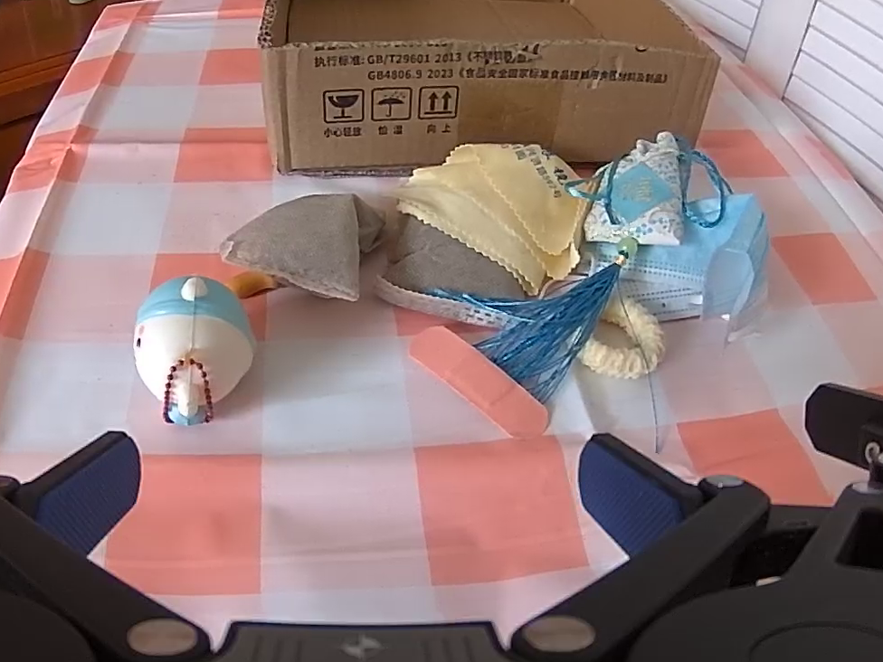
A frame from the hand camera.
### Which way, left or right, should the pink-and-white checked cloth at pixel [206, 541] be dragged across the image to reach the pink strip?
Right.

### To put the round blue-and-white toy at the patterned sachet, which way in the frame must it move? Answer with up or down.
Up.

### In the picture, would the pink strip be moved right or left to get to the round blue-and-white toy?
Left.

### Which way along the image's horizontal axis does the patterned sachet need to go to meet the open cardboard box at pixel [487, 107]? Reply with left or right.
Left.

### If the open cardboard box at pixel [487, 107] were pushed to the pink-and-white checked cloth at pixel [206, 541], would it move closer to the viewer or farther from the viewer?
Closer.

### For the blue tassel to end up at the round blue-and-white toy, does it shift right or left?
Left.

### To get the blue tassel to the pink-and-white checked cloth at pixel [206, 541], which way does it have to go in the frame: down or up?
Down.

